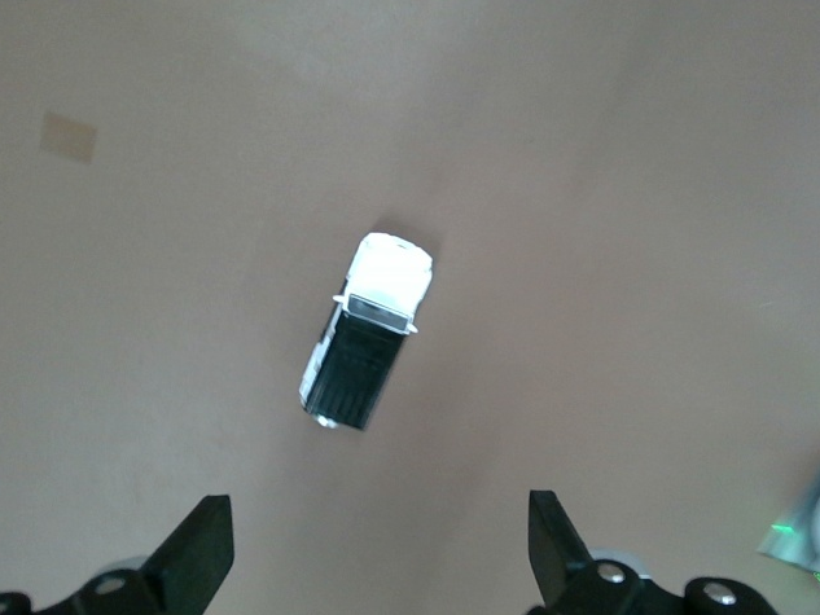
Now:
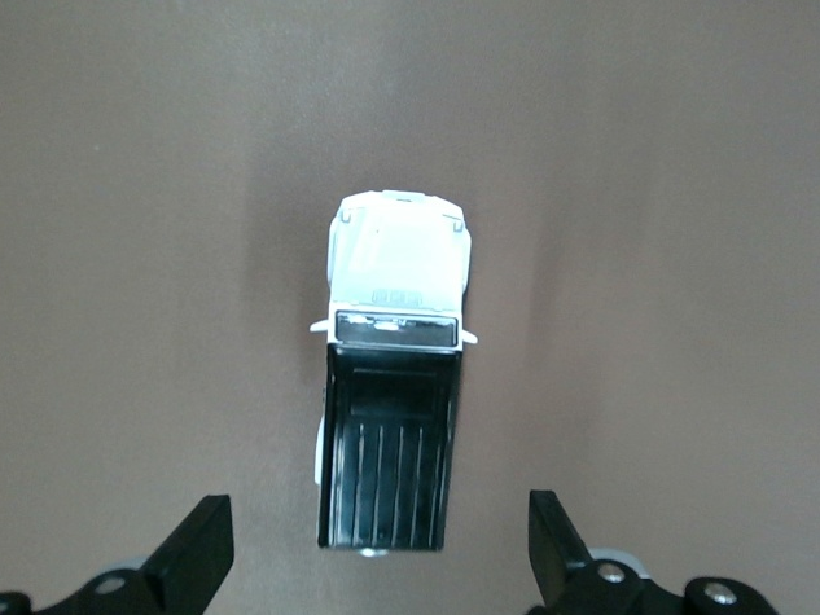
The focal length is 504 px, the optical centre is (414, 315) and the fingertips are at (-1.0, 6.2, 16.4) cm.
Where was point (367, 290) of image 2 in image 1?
[370, 289]
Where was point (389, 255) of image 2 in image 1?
[386, 274]
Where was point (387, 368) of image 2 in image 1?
[367, 331]
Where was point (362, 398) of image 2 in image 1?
[349, 341]
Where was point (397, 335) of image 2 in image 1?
[376, 316]
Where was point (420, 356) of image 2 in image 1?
[385, 330]
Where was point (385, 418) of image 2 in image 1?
[358, 355]
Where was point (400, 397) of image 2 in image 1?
[369, 347]
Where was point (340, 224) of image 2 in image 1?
[365, 246]
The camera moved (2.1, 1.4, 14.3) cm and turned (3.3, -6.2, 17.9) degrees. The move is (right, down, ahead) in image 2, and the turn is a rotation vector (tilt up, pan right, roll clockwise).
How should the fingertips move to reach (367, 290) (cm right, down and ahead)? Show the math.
Match in image 1: (370, 289)
Lens distortion: small
With the camera's turn undone = (370, 289) rotated by (-3.3, 6.2, -17.9) degrees = (422, 324)
Disparity in x = 422 − 367 = 55 px
Pixels from centre = 422 − 414 = 8 px
Depth = (focal length × move right − pixels from centre × move ahead) / disparity = (504 × 2.1 − 8 × 14.3) / 55 = (1058.4 − 114.4) / 55 = 944 / 55 = 17.2 cm
Right of the camera = (x − centre x) × depth / focal length = (367 − 414) × 17.2 / 504 = -1.6 cm
Down from the camera = (y − centre y) × depth / focal length = (290 − 315) × 17.2 / 504 = -0.9 cm
From the fingertips = (right, down, depth) − fingertips = (-1.6, -0.9, 17.2) − (-1.0, 6.2, 16.4) = (-0.6, -7.1, 0.8) cm
Between the fingers? no
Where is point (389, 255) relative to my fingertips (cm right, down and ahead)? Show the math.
Match in image 1: (386, 274)
Lens distortion: small
With the camera's turn undone = (386, 274) rotated by (-3.3, 6.2, -17.9) degrees = (433, 305)
Disparity in y = 305 − 255 = 50 px
Pixels from centre = 305 − 315 = -10 px
Depth = (focal length × move down − pixels from centre × move ahead) / disparity = (504 × 1.4 − (-10) × 14.3) / 50 = (705.6 − (-143)) / 50 = 848.6 / 50 = 17.0 cm
Right of the camera = (x − centre x) × depth / focal length = (389 − 414) × 17.0 / 504 = -0.8 cm
Down from the camera = (y − centre y) × depth / focal length = (255 − 315) × 17.0 / 504 = -2.0 cm
From the fingertips = (right, down, depth) − fingertips = (-0.8, -2.0, 17.0) − (-1.0, 6.2, 16.4) = (0.2, -8.2, 0.6) cm
Between the fingers? no
